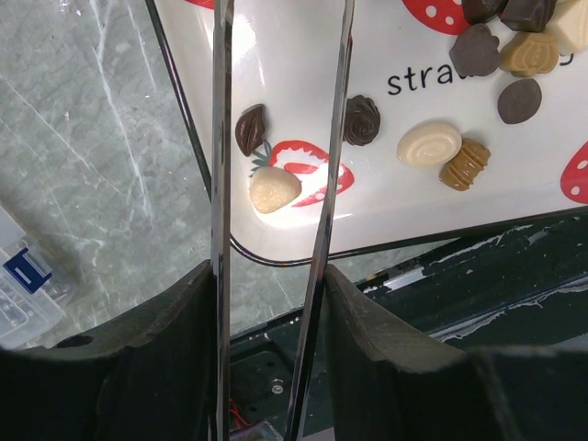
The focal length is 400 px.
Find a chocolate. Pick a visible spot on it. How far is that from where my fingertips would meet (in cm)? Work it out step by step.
Where the fingertips would meet: pixel (270, 269), depth ≈ 14.9 cm
Chocolate: pixel (361, 117), depth ≈ 23.2 cm
Ahead = object depth - fingertip depth = 23.2 - 14.9 = 8.3 cm
Right of the fingertips ≈ 5.0 cm
Down from the fingertips ≈ -7.9 cm
Straight-line distance = sqrt(ahead^2 + right^2 + down^2) = sqrt(8.3^2 + 5.0^2 + (-7.9)^2) = 12.5 cm
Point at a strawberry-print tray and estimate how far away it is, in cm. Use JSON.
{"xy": [586, 158], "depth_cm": 25.3}
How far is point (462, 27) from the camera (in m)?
0.22
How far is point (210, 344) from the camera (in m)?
0.14
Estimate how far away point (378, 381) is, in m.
0.06
